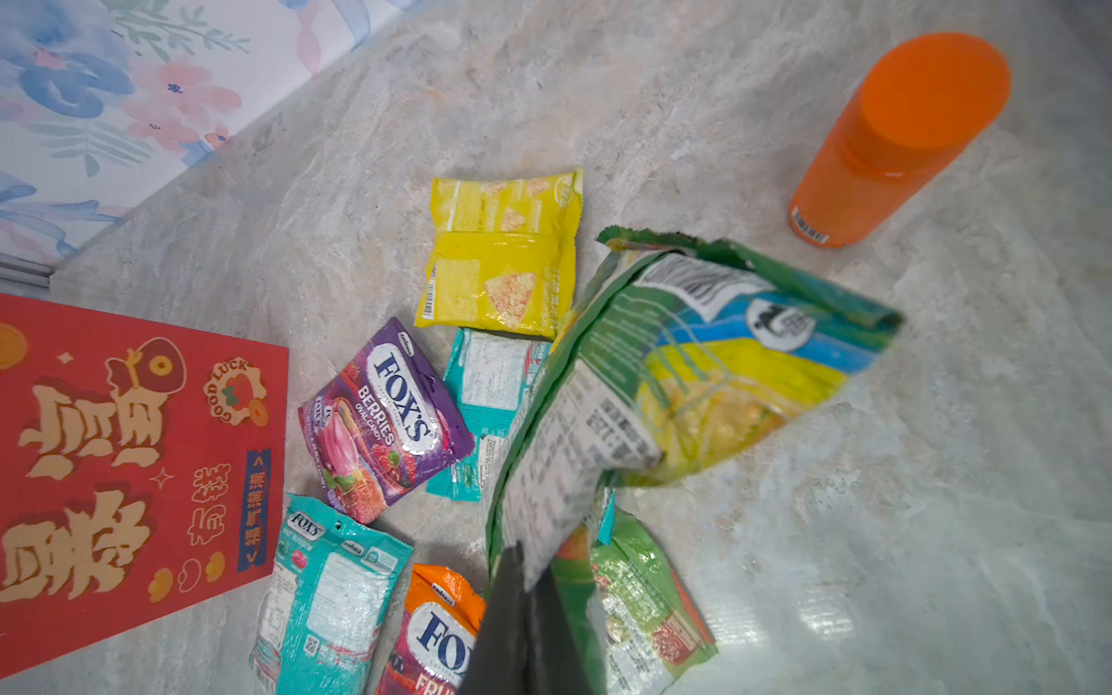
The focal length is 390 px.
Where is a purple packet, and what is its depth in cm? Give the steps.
Location: (384, 430)
Edges: (316, 463), (439, 379)
Size in the image = √((439 - 316)² + (463 - 379)²) = 149 px
True size ≈ 13.8 cm
Distance from the camera = focal length × true size / size in the image = 390 × 13.8 / 149 = 36.1 cm
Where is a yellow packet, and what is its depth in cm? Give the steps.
Location: (500, 271)
Edges: (435, 242), (574, 254)
Size in the image = √((574 - 435)² + (254 - 242)²) = 140 px
True size ≈ 12.0 cm
Distance from the camera = focal length × true size / size in the image = 390 × 12.0 / 140 = 33.4 cm
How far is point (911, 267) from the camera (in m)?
0.249
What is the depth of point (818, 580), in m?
0.241
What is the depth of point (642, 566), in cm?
26.8
